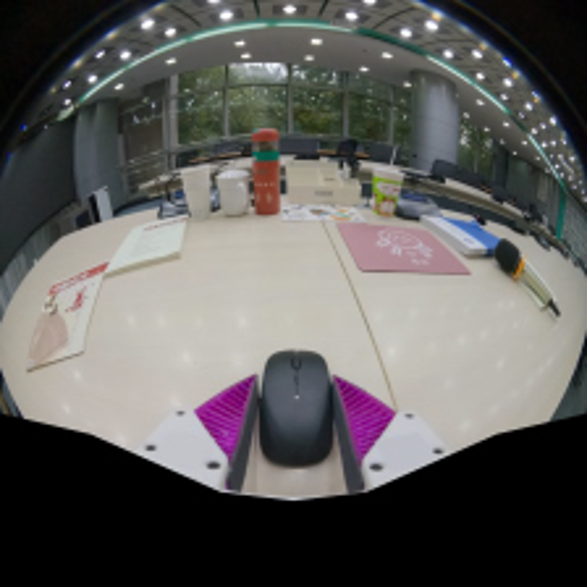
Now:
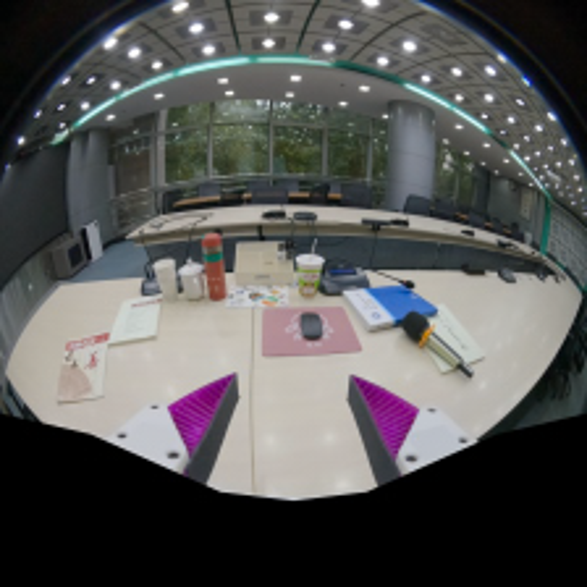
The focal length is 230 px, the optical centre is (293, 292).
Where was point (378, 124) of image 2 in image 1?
[400, 92]
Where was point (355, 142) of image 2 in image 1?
[373, 111]
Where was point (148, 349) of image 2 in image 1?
[165, 272]
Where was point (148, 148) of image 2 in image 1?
[158, 116]
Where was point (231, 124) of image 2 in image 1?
[248, 85]
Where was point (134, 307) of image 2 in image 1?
[148, 230]
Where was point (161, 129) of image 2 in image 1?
[173, 93]
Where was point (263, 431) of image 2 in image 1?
[410, 385]
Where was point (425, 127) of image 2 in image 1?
[449, 97]
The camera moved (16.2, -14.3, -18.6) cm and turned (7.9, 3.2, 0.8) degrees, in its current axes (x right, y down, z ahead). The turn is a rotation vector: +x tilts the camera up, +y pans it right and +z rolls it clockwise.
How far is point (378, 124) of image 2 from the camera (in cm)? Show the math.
Match in image 1: (400, 92)
Lens distortion: too large to triangulate
Estimated depth ~ 449.5 cm
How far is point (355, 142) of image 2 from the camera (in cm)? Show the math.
Match in image 1: (373, 111)
Lens distortion: too large to triangulate
Estimated depth ~ 475.3 cm
